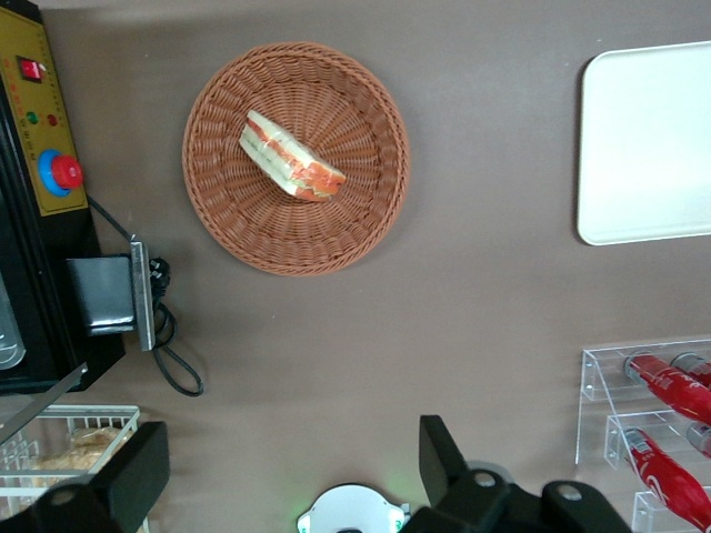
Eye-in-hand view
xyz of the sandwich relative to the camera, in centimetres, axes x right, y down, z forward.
[-7.5, -13.1, 49.0]

